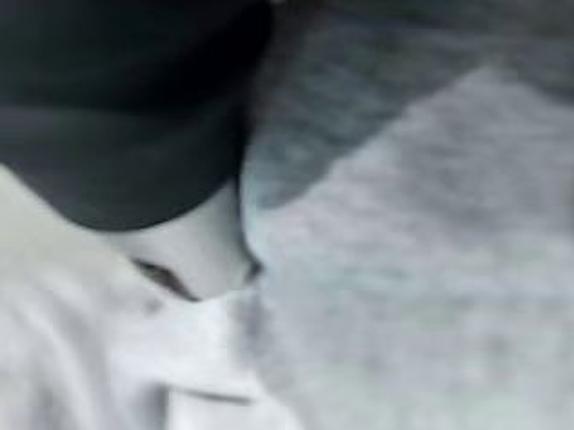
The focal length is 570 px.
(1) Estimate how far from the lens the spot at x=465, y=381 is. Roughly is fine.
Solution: 3 in
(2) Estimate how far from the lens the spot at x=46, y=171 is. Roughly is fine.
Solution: 3 in
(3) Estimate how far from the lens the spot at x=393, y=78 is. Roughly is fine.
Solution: 4 in
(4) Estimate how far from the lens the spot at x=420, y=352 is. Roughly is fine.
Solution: 4 in
